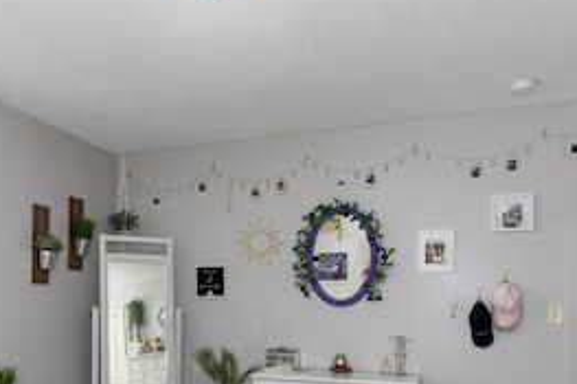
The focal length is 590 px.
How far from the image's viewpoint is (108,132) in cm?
448

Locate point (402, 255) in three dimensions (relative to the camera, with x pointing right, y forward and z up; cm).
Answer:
(77, 436, -48)

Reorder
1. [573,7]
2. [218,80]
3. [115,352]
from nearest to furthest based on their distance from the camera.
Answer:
[573,7]
[218,80]
[115,352]

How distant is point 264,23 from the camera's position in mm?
2914

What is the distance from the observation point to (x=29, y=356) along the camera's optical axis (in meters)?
3.72

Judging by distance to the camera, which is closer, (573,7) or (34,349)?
(573,7)

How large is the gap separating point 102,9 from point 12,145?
62.8 inches

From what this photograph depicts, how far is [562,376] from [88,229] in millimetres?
3390

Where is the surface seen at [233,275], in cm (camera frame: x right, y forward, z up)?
(-46, 468, -68)

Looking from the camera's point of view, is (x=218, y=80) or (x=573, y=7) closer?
(x=573, y=7)

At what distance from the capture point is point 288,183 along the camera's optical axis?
469 cm

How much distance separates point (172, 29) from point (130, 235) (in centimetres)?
213

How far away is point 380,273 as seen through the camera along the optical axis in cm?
434

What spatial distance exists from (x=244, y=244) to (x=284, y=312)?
0.63 m

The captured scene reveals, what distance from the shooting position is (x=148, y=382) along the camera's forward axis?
14.2 ft

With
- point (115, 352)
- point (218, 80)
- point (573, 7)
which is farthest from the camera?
point (115, 352)

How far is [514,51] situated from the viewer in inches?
134

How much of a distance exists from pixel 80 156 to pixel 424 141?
2.56m

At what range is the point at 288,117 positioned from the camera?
433 centimetres

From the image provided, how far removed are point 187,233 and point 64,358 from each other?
1.42 metres

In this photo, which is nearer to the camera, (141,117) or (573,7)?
(573,7)

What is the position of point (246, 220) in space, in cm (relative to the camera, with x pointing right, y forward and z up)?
(-36, 473, -24)

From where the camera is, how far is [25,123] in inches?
157
